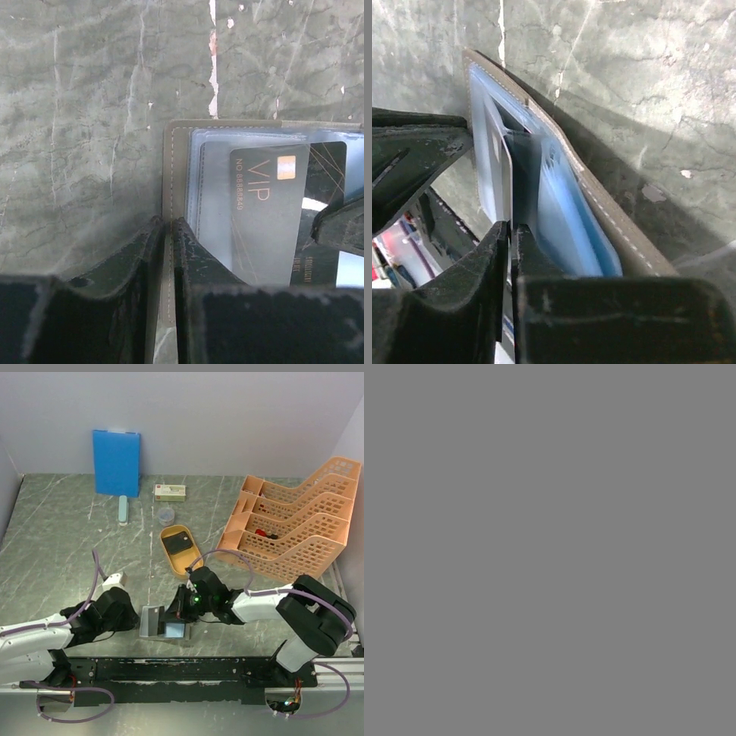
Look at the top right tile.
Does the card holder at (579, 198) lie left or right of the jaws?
I'd say right.
